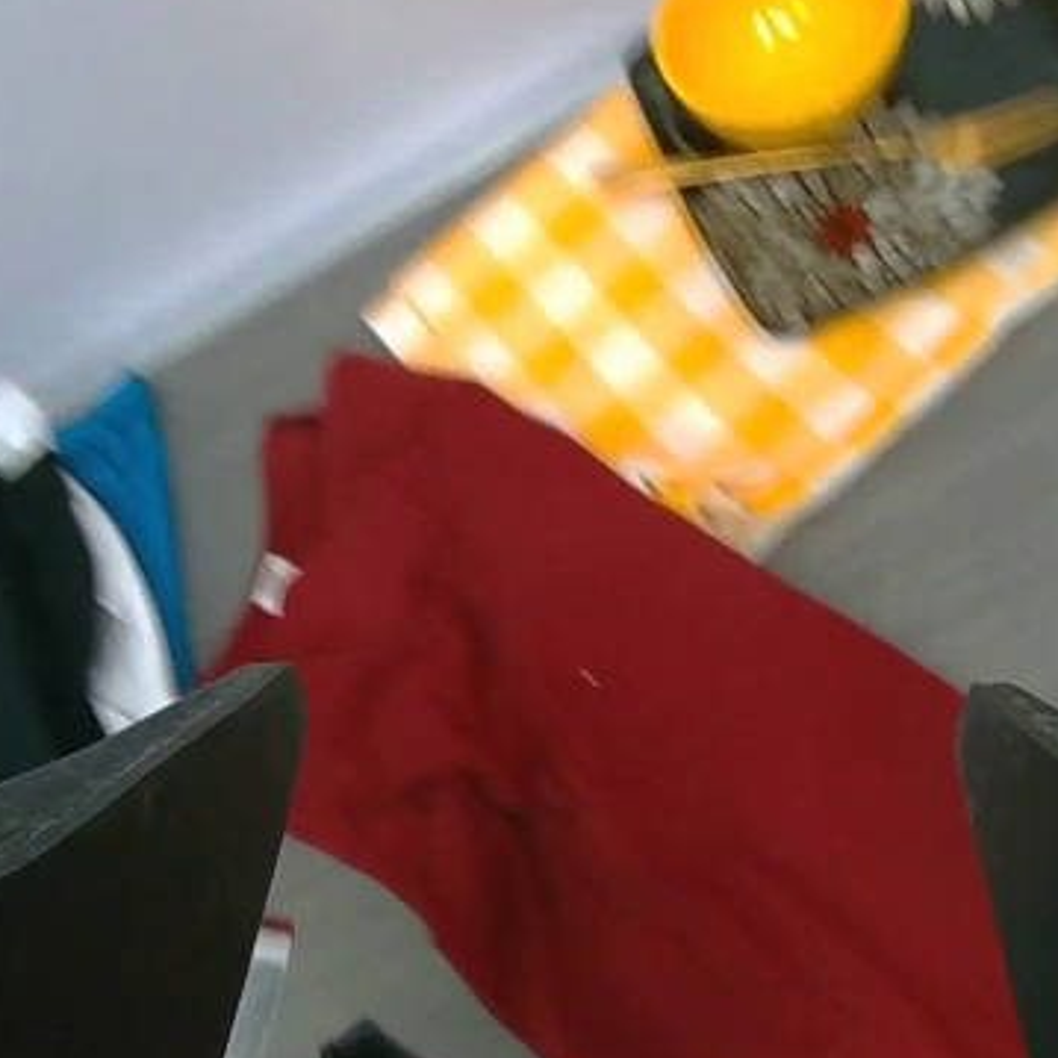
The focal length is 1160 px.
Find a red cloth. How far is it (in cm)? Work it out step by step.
Location: (655, 791)
Opposite edges: (542, 1053), (829, 610)
Size in the image = √((829 − 542)² + (1053 − 610)²) = 528 px
Actual size ≈ 21.7 cm
Depth = focal length × actual size / size in the image = 1160 × 21.7 / 528 = 47.7 cm
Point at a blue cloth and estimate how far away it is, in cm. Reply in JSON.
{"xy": [113, 452], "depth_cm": 59.9}
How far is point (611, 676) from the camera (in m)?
0.504
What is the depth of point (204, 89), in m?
0.544
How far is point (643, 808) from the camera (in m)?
0.487
